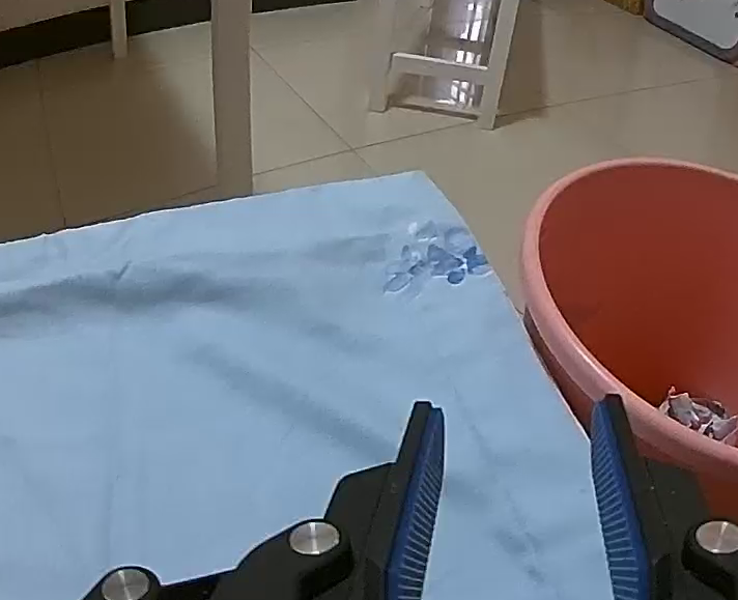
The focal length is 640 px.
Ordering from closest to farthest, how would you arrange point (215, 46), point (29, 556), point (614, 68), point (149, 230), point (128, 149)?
point (29, 556)
point (149, 230)
point (215, 46)
point (128, 149)
point (614, 68)

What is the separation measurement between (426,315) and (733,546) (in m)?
0.219

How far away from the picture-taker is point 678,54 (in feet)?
6.395

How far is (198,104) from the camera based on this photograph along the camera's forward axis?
55.77 inches

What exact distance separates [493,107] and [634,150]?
36.8cm

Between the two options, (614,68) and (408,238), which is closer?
(408,238)

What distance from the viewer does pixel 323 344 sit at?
0.906ft

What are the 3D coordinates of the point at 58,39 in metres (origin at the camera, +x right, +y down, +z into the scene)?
(-0.928, -0.699, 1.561)

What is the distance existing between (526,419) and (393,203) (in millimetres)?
147

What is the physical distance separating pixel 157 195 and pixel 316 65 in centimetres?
65.8

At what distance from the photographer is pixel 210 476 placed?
0.228m

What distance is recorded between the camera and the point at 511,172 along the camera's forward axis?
1290mm

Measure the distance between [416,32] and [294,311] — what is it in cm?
166.5

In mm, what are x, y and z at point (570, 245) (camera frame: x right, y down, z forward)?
(107, -29, 327)

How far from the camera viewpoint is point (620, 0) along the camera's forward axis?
2.278m

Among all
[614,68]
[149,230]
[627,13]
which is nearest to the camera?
[149,230]

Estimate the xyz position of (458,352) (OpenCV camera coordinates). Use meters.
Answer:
(0.038, 0.023, 0.269)

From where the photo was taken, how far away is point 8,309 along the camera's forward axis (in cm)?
28.0

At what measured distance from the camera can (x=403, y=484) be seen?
99 millimetres

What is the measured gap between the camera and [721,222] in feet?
1.130

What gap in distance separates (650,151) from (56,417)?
1483mm

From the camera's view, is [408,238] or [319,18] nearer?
[408,238]

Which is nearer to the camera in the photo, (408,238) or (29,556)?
(29,556)
